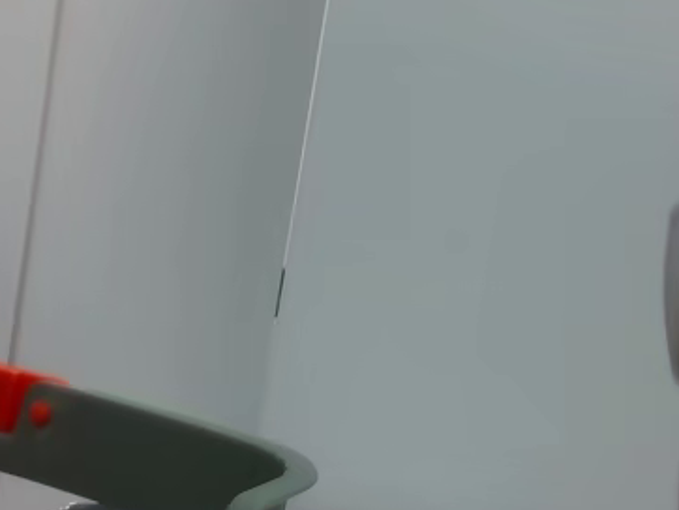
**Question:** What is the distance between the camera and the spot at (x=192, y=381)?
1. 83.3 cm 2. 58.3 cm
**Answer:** 1

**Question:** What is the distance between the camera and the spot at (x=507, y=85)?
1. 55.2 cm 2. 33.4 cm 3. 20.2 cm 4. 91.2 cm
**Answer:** 4

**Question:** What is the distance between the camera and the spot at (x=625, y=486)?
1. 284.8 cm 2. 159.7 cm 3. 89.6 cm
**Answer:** 3

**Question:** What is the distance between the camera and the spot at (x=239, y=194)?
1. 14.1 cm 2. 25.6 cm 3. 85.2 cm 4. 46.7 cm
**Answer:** 3

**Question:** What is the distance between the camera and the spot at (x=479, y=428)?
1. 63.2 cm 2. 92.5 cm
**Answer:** 2

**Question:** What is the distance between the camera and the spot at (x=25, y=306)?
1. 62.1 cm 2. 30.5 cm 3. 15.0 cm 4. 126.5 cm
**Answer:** 1

